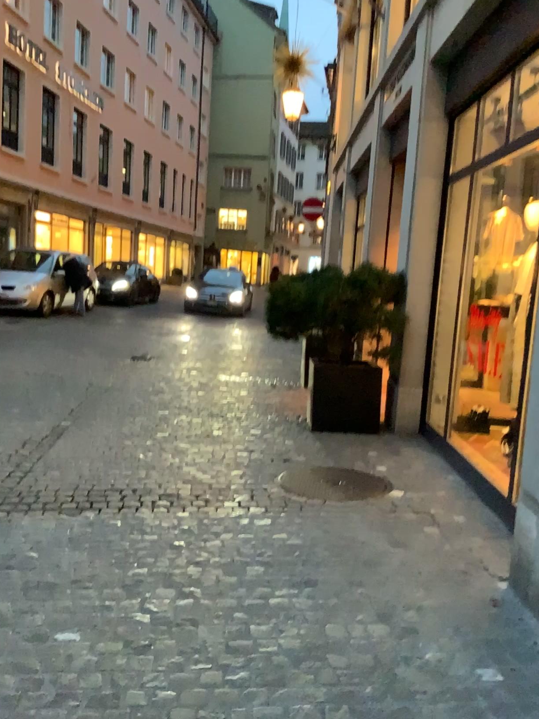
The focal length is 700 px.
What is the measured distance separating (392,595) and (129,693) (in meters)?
1.22

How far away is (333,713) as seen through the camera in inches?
83.0

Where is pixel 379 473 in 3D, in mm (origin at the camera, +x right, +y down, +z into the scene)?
(738, 766, 4695)

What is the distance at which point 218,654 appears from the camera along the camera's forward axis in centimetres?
240

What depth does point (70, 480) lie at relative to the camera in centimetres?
430

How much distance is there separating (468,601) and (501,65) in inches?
130

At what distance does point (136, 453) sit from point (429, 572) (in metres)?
2.44

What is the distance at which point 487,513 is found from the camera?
4.05m

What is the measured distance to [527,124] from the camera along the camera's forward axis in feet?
13.0

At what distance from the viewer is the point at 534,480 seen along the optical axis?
114 inches

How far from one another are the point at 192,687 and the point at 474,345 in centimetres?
327

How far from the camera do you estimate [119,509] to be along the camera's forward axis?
383 centimetres

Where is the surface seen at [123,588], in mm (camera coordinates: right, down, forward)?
(-602, 943, 2873)

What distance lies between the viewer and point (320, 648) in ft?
8.12

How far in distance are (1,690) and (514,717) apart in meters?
1.57

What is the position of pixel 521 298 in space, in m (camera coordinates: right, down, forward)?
(1.36, -0.32, 3.78)

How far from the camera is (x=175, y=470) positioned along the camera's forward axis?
4.60 m

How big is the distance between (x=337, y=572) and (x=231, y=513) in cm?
89
